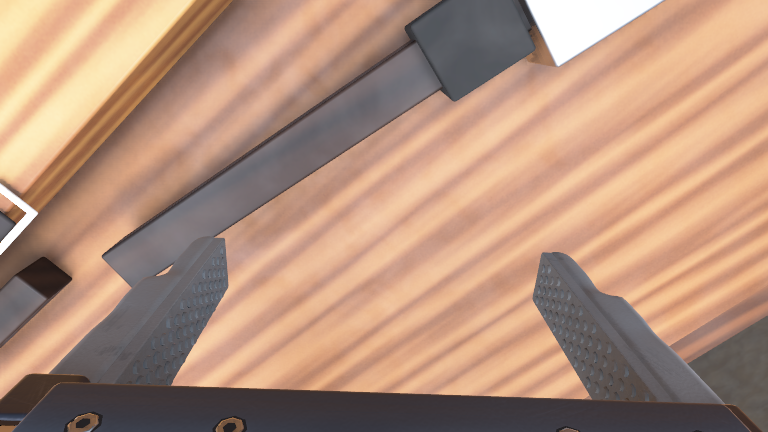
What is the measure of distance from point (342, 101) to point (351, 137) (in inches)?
0.82

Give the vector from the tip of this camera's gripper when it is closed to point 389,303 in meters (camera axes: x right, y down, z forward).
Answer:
(0.004, 0.049, 0.189)

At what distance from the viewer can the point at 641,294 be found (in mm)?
352

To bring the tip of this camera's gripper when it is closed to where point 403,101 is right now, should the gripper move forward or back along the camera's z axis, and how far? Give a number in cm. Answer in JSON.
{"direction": "forward", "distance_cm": 9.1}

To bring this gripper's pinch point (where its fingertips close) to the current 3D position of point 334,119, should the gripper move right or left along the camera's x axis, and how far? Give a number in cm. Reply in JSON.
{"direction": "left", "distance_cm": 2.8}

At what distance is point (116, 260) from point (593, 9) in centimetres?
31.1

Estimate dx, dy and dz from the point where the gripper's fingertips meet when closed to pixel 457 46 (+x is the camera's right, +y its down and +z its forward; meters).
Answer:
(0.038, -0.106, 0.069)

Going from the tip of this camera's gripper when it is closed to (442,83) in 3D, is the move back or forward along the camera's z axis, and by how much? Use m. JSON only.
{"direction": "forward", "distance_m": 0.077}

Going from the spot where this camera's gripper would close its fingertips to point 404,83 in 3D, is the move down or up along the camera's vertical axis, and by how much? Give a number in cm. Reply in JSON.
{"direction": "up", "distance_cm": 9.2}

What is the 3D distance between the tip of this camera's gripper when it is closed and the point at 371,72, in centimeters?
13.0

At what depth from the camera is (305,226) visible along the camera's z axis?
32.6 cm

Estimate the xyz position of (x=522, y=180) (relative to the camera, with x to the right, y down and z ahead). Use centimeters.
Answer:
(9.7, -2.5, 31.6)

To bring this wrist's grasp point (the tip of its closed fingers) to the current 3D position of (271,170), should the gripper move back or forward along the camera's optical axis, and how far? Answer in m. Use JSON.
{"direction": "forward", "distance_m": 0.104}

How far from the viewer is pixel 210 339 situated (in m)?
0.361

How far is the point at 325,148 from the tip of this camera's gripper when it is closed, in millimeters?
121

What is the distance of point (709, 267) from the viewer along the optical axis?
34.4 centimetres

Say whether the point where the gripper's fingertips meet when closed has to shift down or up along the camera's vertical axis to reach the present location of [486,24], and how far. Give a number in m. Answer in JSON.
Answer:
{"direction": "up", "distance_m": 0.116}

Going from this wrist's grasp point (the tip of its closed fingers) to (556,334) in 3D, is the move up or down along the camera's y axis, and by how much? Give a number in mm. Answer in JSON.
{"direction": "down", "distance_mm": 19}

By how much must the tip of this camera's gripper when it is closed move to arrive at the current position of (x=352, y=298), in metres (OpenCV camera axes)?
(-0.024, 0.045, 0.186)

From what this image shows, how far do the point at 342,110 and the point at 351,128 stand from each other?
1.1cm
